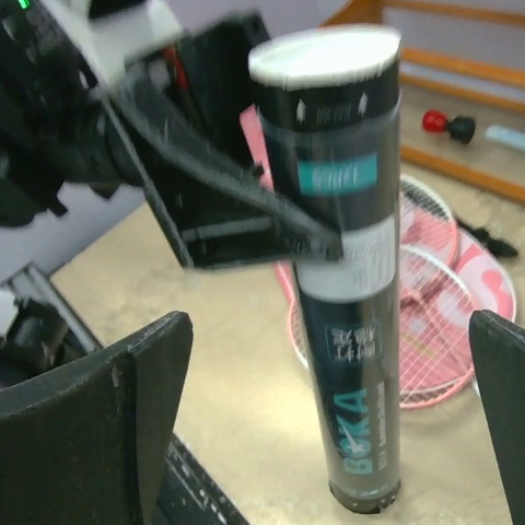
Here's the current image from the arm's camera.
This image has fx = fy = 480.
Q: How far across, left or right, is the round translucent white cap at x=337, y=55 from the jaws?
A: Right by 0.003m.
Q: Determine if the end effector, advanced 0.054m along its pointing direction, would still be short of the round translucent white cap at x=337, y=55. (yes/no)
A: Yes.
